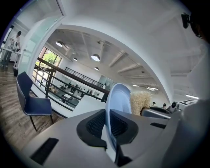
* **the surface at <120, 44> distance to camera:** 3.4 feet
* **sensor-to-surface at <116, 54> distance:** 12.3 feet
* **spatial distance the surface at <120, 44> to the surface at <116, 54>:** 10.3 feet
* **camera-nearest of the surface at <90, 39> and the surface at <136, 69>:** the surface at <90, 39>
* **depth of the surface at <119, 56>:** 11.8 feet
